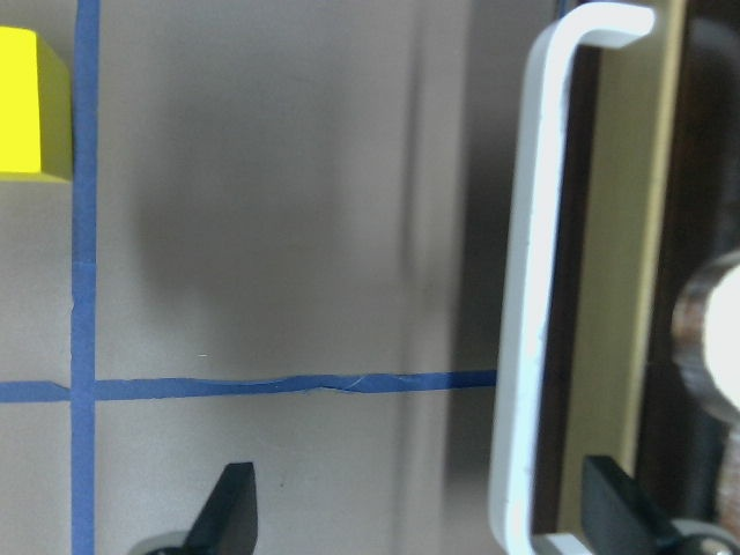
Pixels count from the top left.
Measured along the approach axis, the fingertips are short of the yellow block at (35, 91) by 53 millimetres.
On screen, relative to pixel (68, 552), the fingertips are higher.
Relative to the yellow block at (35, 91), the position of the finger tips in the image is lower.
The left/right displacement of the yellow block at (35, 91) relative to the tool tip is 140 millimetres left.
